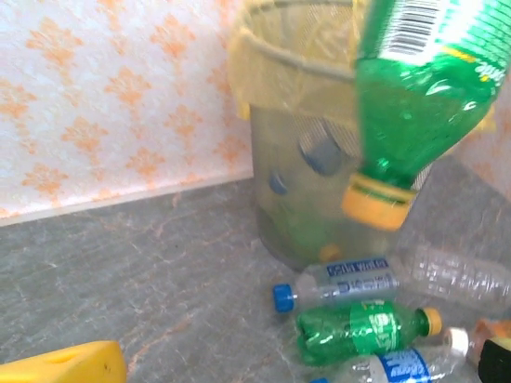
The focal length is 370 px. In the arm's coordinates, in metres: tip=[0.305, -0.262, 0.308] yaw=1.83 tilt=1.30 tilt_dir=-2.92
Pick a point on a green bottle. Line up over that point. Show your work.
Green bottle: pixel (427, 84)
Where the gripper would land: below the image
Error right in the image ≈ 0.042 m
Error up in the image ≈ 0.086 m
Image right, in the arm's axes = (cos(yaw), sin(yaw)) = (cos(1.83), sin(1.83)) = (-0.256, 0.967)
Image up, in the arm's axes = (-sin(yaw), cos(yaw)) = (-0.967, -0.256)
Move = error right · image right + error up · image up = 0.042 · (-0.256, 0.967) + 0.086 · (-0.967, -0.256) = (-0.094, 0.019) m
Goal = tip + move = (0.305, -0.262) + (-0.094, 0.019) = (0.211, -0.243) m
Distance to move = √((-0.094)² + 0.019²) = 0.096 m
Lined up before the move (within 0.02 m)? 0.096 ≥ 0.02, so no
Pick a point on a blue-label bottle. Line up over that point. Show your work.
Blue-label bottle: pixel (339, 279)
Where the gripper would land: below the image
Error right in the image ≈ 0.074 m
Error up in the image ≈ 0.225 m
Image right, in the arm's axes = (cos(yaw), sin(yaw)) = (cos(1.83), sin(1.83)) = (-0.256, 0.967)
Image up, in the arm's axes = (-sin(yaw), cos(yaw)) = (-0.967, -0.256)
Move = error right · image right + error up · image up = 0.074 · (-0.256, 0.967) + 0.225 · (-0.967, -0.256) = (-0.237, 0.014) m
Goal = tip + move = (0.305, -0.262) + (-0.237, 0.014) = (0.068, -0.248) m
Distance to move = √((-0.237)² + 0.014²) = 0.237 m
Lined up before the move (within 0.02 m)? 0.237 ≥ 0.02, so no
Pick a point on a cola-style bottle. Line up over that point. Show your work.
Cola-style bottle: pixel (381, 381)
Where the gripper would land: below the image
Error right in the image ≈ 0.105 m
Error up in the image ≈ 0.110 m
Image right, in the arm's axes = (cos(yaw), sin(yaw)) = (cos(1.83), sin(1.83)) = (-0.256, 0.967)
Image up, in the arm's axes = (-sin(yaw), cos(yaw)) = (-0.967, -0.256)
Move = error right · image right + error up · image up = 0.105 · (-0.256, 0.967) + 0.110 · (-0.967, -0.256) = (-0.133, 0.073) m
Goal = tip + move = (0.305, -0.262) + (-0.133, 0.073) = (0.172, -0.189) m
Distance to move = √((-0.133)² + 0.073²) = 0.152 m
Lined up before the move (within 0.02 m)? 0.152 ≥ 0.02, so no
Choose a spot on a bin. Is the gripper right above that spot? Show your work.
Bin: pixel (269, 121)
Where the gripper would land: below the image
Error right in the image ≈ -0.019 m
Error up in the image ≈ 0.303 m
Image right, in the arm's axes = (cos(yaw), sin(yaw)) = (cos(1.83), sin(1.83)) = (-0.256, 0.967)
Image up, in the arm's axes = (-sin(yaw), cos(yaw)) = (-0.967, -0.256)
Move = error right · image right + error up · image up = -0.019 · (-0.256, 0.967) + 0.303 · (-0.967, -0.256) = (-0.288, -0.096) m
Goal = tip + move = (0.305, -0.262) + (-0.288, -0.096) = (0.017, -0.358) m
Distance to move = √((-0.288)² + (-0.096)²) = 0.304 m
Lined up (within 0.02 m)? 0.304 ≥ 0.02, so no
